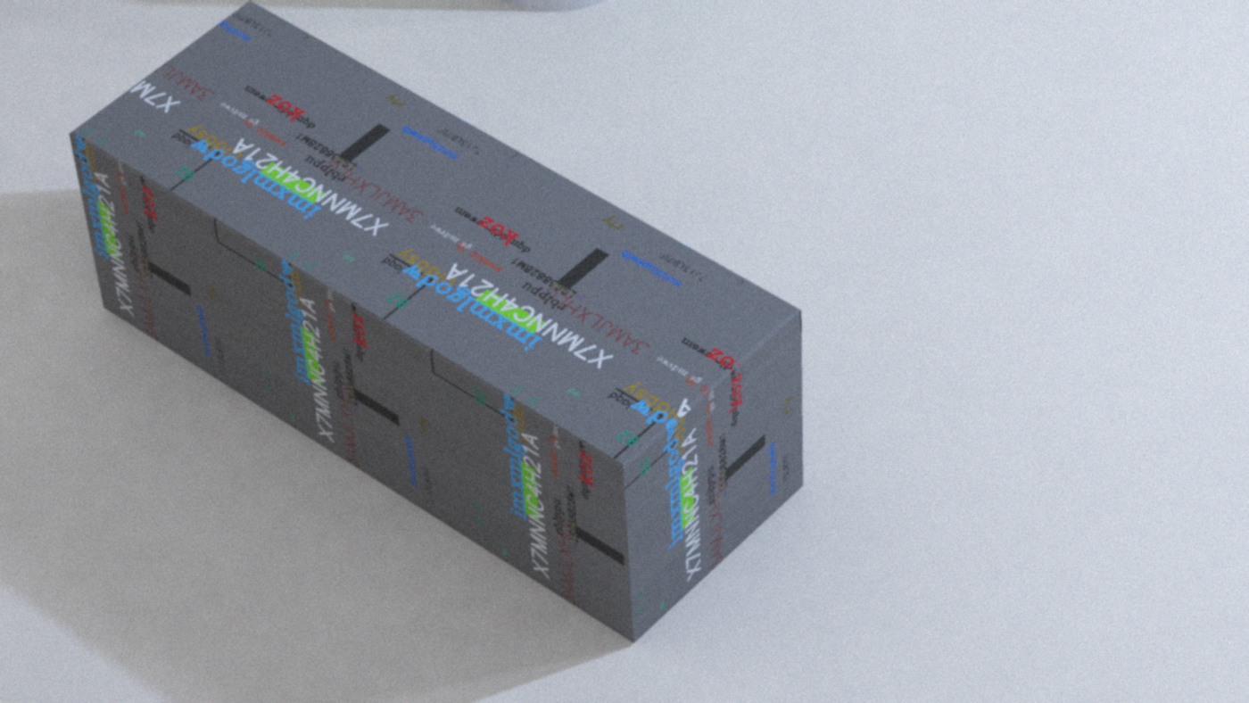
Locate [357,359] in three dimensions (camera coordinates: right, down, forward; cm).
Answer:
(-7.4, 0.2, 102.4)

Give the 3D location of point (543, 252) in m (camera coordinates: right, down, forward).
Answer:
(-0.022, -0.027, 1.018)

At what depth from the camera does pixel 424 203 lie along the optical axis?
1033mm

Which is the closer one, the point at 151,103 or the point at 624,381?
the point at 624,381

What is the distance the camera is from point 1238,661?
39.39 inches

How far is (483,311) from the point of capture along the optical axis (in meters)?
1.00

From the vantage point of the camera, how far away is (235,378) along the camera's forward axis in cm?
108.0

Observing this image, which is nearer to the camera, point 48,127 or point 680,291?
point 680,291

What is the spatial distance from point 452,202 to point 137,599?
5.53 inches

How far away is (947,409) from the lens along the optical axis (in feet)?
3.51

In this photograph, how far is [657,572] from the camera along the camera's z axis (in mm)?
1004

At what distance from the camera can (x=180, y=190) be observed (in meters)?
1.04

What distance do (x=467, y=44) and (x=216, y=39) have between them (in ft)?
0.41

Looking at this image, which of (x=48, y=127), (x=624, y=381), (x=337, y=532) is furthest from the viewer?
(x=48, y=127)

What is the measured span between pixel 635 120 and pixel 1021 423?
0.17m

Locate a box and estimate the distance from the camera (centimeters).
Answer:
(447,315), 100.2 centimeters

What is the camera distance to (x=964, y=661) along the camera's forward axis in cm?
100.4

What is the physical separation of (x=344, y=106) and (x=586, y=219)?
3.37 inches
